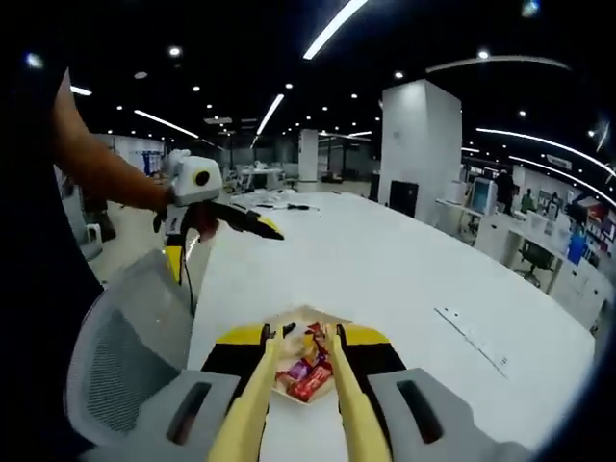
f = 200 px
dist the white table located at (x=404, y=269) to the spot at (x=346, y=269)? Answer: 20.9 cm.
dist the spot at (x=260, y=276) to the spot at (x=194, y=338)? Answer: 27.3 cm.
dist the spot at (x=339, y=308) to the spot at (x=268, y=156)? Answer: 624.9 cm.
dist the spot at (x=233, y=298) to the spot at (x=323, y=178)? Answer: 591.7 cm.
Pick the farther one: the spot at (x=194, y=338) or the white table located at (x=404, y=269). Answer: The white table located at (x=404, y=269).
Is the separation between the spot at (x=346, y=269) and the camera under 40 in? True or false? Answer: True.
